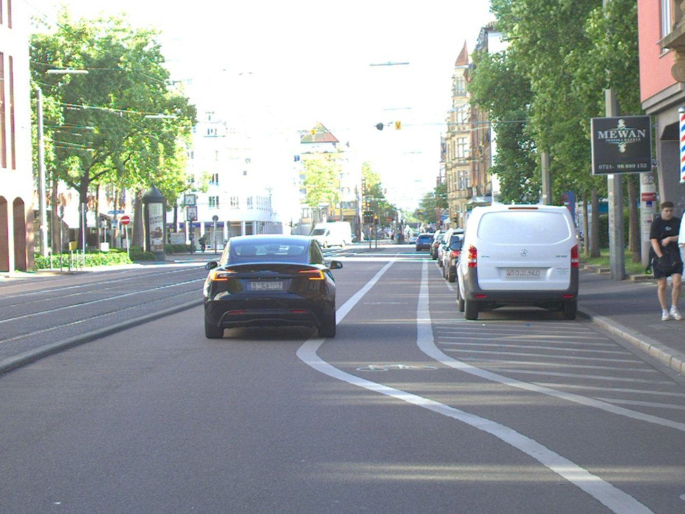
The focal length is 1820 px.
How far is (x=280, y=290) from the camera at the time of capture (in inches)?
961

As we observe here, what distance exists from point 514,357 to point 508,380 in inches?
130

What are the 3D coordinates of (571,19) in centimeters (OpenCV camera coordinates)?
(618, -637, 4898)

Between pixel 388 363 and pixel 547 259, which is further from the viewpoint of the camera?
pixel 547 259

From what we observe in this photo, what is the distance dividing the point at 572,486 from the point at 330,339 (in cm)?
1520

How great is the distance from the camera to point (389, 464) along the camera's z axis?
12303mm

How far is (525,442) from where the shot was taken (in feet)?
44.8

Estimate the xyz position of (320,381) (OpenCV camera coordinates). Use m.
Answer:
(-0.23, 1.29, 18.91)

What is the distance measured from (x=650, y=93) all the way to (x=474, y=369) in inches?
1066

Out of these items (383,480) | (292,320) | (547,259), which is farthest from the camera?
(547,259)

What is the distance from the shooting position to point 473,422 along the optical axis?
1512cm

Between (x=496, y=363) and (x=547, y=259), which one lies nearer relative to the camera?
(x=496, y=363)

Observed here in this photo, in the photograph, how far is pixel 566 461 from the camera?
1267cm

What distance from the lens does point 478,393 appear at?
17.6m

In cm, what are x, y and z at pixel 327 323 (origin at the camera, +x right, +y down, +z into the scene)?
(-20, 89, 2445)

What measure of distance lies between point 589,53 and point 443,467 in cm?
3838

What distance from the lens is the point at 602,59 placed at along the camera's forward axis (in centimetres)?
4955

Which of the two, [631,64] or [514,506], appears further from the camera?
[631,64]

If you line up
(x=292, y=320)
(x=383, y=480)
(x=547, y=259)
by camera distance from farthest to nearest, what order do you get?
(x=547, y=259) > (x=292, y=320) > (x=383, y=480)

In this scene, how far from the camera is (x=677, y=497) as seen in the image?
11.0 meters

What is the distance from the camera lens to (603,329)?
93.1ft

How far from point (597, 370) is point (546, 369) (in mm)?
590

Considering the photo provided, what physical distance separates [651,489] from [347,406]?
534 cm
